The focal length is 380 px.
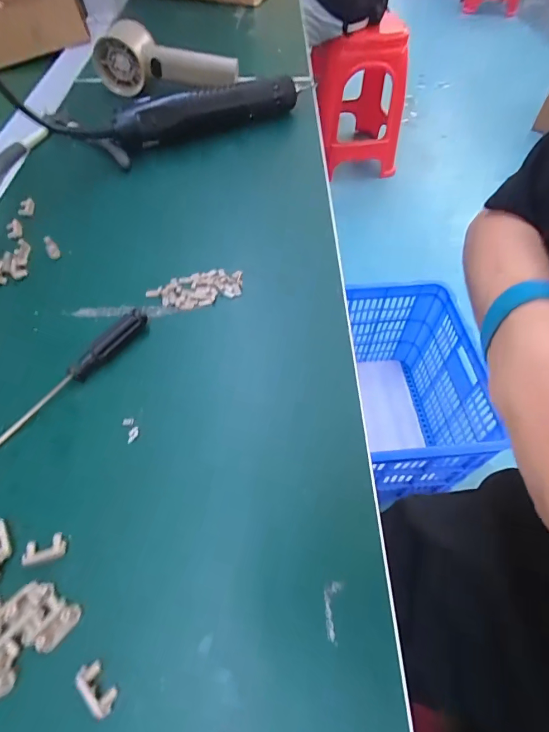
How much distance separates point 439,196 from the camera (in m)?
1.644

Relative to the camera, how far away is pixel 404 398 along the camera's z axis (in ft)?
3.585

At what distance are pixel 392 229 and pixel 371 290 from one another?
3.499 feet

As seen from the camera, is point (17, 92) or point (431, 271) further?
point (431, 271)

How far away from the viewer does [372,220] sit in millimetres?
1733

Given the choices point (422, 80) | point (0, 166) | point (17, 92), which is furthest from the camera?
point (422, 80)

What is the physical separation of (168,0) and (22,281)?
679mm

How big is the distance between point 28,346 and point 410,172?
5.719 feet

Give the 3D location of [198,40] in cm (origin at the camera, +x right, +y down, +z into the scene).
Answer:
(-11.5, -49.0, 57.6)

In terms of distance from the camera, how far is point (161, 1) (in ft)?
2.157

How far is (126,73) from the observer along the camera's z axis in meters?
0.439

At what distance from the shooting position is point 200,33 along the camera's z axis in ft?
1.874

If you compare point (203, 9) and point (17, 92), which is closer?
point (17, 92)

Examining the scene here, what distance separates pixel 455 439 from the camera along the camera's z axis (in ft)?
2.755

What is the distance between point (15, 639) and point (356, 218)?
5.915 ft

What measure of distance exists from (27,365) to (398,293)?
78.2 cm

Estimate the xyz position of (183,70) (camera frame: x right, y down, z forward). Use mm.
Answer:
(-104, -337, 436)

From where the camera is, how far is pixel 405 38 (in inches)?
49.43

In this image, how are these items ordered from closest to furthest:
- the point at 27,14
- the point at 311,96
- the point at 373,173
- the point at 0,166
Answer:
1. the point at 0,166
2. the point at 311,96
3. the point at 27,14
4. the point at 373,173

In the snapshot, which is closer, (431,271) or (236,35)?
(236,35)

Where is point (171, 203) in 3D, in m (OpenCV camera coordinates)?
(-0.113, -0.176, 0.417)

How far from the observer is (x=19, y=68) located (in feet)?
1.731

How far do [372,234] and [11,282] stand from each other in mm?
1717
